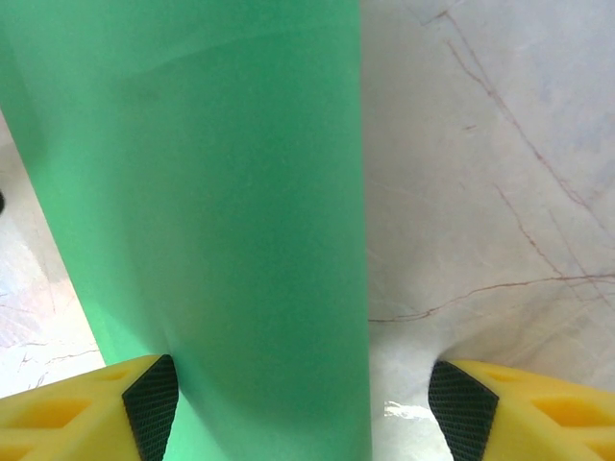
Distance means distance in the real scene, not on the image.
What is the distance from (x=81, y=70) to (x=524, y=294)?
105 millimetres

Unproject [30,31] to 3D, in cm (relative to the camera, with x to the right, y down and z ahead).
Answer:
(-5.9, -4.3, 8.1)

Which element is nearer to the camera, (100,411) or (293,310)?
(100,411)

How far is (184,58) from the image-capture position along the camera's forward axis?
0.240 feet

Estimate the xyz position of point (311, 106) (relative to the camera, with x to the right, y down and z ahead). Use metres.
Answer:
(0.002, -0.024, 0.072)

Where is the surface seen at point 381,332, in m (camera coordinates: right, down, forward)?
(0.018, 0.024, 0.089)

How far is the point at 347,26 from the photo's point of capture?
66 millimetres

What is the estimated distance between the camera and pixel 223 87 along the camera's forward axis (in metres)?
0.07

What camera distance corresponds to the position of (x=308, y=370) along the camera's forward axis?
9.6cm

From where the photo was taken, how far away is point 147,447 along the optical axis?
79 mm

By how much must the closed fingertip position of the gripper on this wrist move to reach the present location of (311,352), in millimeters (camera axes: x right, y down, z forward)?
(1, -5, 1)

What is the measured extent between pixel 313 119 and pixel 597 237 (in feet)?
0.19

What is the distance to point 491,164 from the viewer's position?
0.07 metres

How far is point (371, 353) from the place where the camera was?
0.09 metres

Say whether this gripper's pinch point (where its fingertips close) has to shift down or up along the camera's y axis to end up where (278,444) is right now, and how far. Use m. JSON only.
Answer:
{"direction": "down", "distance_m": 0.026}

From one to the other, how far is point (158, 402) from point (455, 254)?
72 millimetres

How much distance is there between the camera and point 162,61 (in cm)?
7.5

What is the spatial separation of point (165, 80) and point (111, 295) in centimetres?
6.3

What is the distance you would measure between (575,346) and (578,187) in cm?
3.5

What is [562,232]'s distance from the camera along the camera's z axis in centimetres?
7.0

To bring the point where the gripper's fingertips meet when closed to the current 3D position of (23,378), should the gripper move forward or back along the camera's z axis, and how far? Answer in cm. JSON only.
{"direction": "forward", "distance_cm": 4.3}

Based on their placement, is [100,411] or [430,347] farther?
[430,347]

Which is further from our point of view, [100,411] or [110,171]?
[110,171]

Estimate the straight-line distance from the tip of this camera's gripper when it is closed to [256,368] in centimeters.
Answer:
1.5
